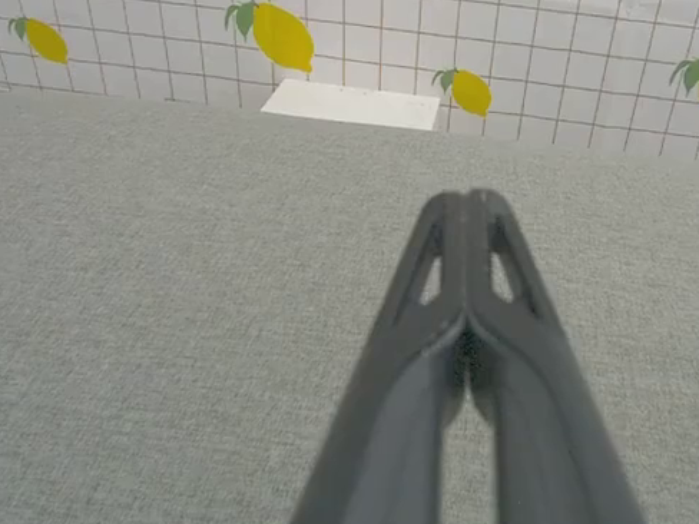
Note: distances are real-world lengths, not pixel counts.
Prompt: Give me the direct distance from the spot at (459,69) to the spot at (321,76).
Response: About 18.9cm, straight-line.

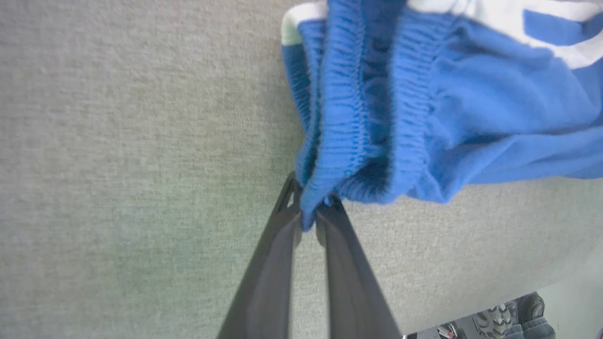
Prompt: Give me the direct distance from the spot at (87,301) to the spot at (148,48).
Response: About 12.2cm, straight-line.

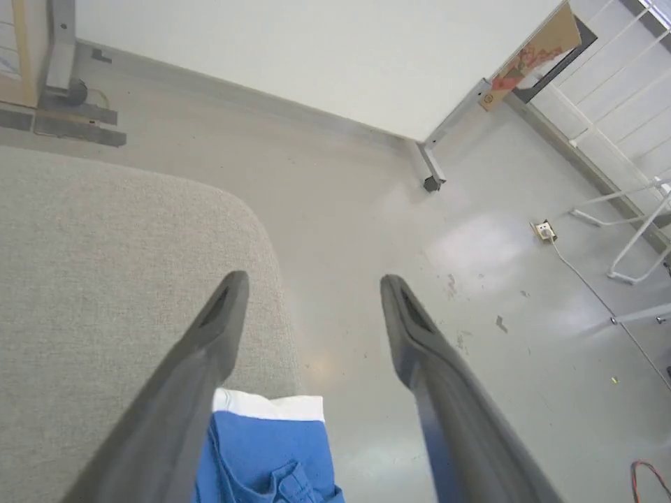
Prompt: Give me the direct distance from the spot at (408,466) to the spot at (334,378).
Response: About 24.1cm, straight-line.

